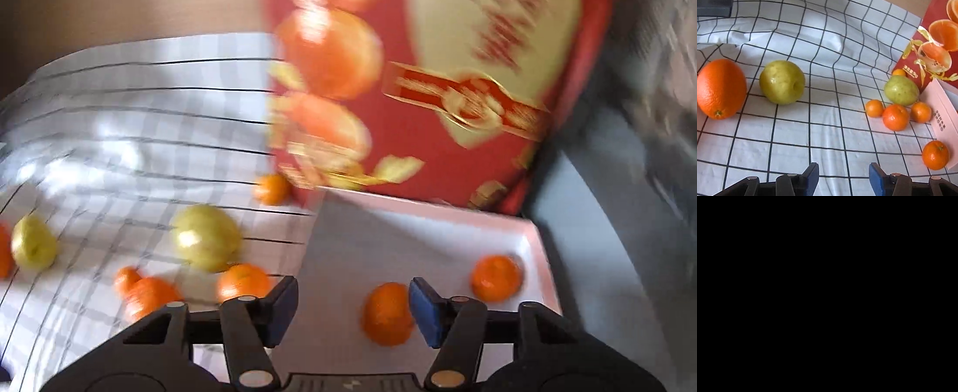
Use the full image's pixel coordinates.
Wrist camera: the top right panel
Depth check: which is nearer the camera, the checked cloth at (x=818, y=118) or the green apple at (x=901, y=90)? The checked cloth
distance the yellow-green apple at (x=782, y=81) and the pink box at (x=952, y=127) 29.3 cm
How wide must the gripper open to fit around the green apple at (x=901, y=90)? 6.6 cm
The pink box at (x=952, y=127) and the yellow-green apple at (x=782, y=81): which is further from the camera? The pink box
